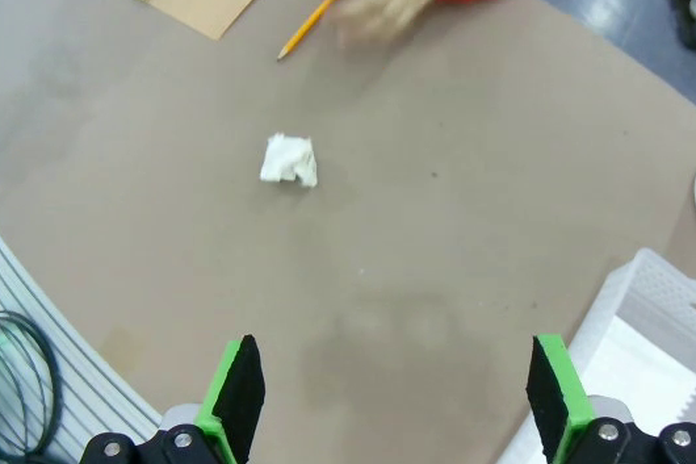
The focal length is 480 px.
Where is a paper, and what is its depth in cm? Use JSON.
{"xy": [290, 158], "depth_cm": 42.7}
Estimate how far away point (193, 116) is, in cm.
45.7
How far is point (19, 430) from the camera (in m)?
0.49
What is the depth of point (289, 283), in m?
0.42
